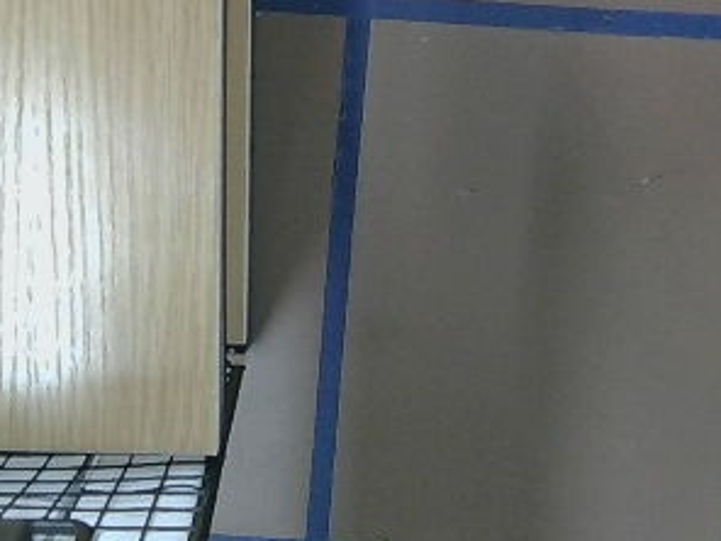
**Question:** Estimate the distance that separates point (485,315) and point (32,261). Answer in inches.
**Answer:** ~7 inches

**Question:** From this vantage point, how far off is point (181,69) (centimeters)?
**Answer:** ~43 centimeters

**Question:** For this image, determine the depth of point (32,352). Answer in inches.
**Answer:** ~16 inches

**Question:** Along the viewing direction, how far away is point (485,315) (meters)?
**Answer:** ~0.48 meters

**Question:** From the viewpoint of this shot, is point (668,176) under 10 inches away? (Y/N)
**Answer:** N

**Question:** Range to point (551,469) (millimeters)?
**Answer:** ~491 millimeters

